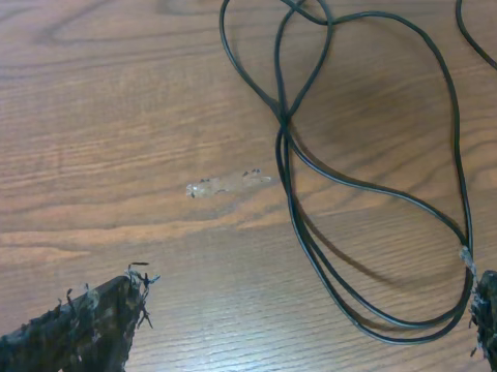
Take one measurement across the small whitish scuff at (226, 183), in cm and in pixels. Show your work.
True span ≈ 7.8 cm
Edge pixels: (187, 191), (266, 176)
Span in the image = √((266 − 187)² + (191 − 176)²) = 80 px
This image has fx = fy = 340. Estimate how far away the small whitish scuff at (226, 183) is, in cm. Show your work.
Depth = focal length × true span ÷ span in the image = 340 × 7.8 ÷ 80 = 33.1 cm
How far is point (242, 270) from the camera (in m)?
0.30
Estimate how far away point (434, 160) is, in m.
0.32
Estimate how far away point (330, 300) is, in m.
0.29
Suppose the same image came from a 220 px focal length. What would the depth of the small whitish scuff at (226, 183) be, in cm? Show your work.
Depth = focal length × true span ÷ span in the image = 220 × 7.8 ÷ 80 = 21.4 cm
